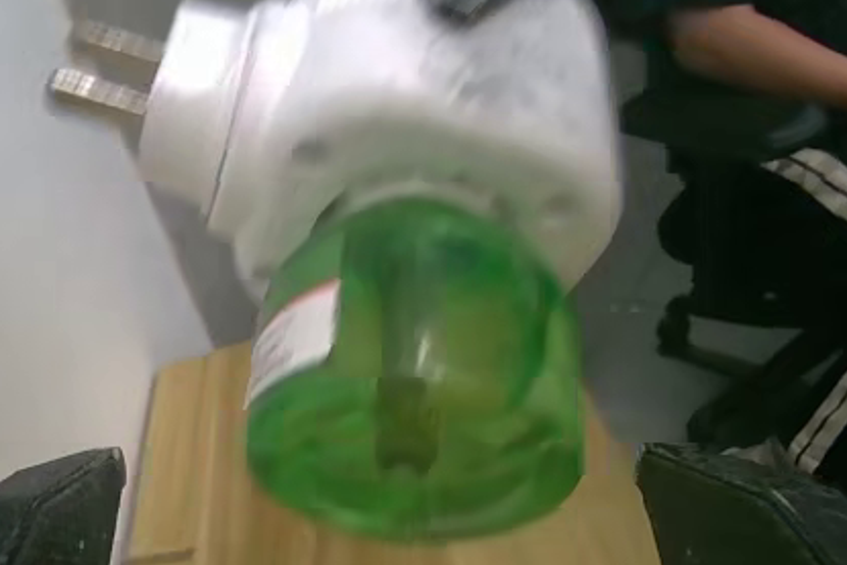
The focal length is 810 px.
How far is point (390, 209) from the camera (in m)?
0.108
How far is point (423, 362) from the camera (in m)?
0.095
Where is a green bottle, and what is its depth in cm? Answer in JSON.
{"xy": [413, 388], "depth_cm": 9.5}
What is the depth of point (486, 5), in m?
0.106
